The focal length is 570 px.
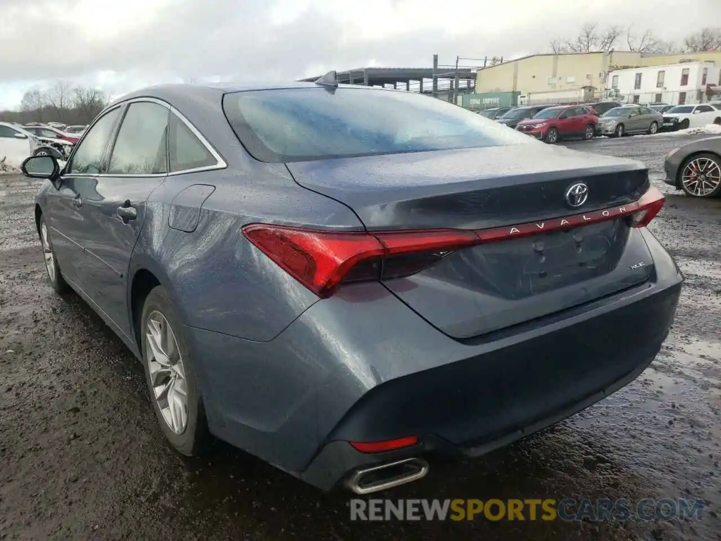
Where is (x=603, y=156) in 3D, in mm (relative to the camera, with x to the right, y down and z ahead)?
(1026, -481, 2416)

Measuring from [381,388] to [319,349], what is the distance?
0.67ft

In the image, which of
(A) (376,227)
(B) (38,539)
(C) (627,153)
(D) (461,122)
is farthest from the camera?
(C) (627,153)

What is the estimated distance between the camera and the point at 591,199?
6.49 ft

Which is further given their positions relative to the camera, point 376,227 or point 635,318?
point 635,318

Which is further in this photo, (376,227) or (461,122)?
(461,122)

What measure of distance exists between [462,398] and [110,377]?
2350 mm

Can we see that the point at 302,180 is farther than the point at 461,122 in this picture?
No

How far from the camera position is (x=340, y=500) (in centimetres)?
218

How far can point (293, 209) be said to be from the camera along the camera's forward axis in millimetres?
1742

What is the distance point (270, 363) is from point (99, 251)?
5.87 feet

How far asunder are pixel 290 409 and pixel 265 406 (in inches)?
5.0

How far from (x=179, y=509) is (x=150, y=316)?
802 mm

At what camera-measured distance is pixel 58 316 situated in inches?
168

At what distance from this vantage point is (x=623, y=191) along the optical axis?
6.88 ft

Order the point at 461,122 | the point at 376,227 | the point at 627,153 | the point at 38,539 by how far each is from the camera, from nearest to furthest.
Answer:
the point at 376,227 < the point at 38,539 < the point at 461,122 < the point at 627,153

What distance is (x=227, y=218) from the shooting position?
194 cm

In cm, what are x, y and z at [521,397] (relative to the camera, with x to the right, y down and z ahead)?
(50, 39, 178)

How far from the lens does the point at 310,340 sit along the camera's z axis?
1.61 metres

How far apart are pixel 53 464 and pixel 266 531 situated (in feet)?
3.55

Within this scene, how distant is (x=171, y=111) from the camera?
267 cm

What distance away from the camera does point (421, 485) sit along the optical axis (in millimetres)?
2260

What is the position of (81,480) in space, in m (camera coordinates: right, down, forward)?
(-1.14, 0.86, 2.34)
